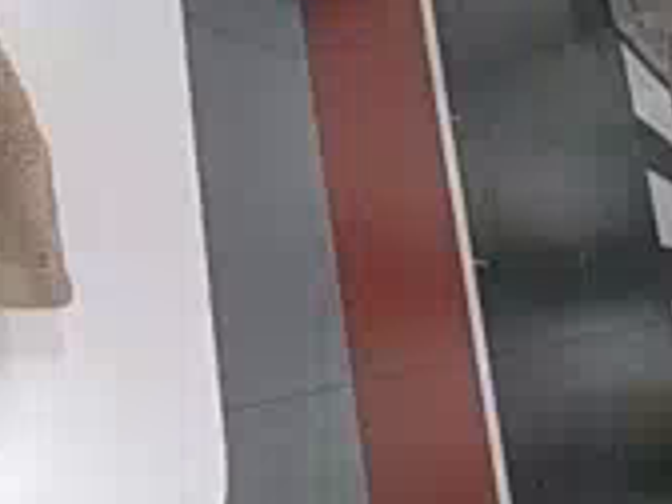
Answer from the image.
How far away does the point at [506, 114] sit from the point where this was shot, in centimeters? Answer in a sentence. The point at [506, 114] sits about 369 cm away.
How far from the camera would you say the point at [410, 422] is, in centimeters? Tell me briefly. Approximately 241 cm.
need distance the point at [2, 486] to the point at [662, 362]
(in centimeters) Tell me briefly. roughly 571 cm
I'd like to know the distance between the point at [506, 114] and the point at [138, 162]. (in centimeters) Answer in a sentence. I get 343 cm.
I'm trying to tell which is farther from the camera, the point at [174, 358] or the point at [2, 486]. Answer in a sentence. I think the point at [174, 358].
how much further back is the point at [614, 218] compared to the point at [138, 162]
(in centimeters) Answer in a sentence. I'd say 474 cm.
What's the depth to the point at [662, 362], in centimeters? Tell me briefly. Looks like 557 cm.
